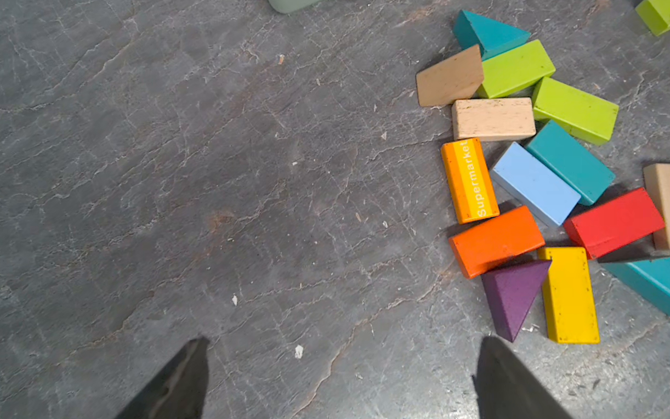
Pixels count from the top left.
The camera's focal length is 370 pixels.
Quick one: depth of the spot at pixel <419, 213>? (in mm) 290mm
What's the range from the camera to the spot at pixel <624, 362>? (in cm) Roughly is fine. 27cm
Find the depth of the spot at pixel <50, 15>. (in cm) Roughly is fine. 33cm
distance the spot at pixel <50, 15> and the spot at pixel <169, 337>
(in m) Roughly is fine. 0.30m
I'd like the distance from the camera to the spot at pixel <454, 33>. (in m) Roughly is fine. 0.31m
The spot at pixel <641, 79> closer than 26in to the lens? yes
